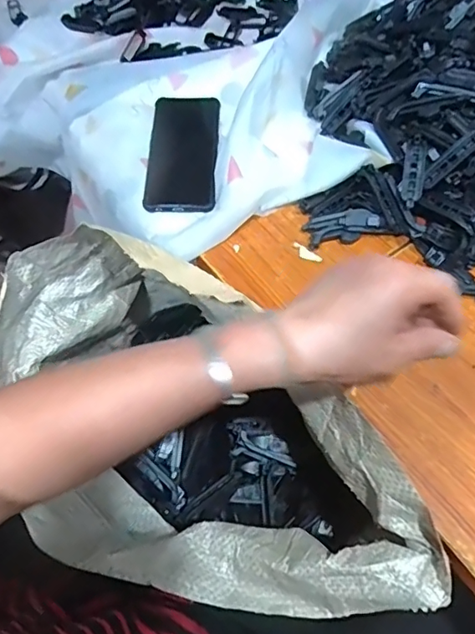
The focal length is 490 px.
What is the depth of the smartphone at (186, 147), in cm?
54.7
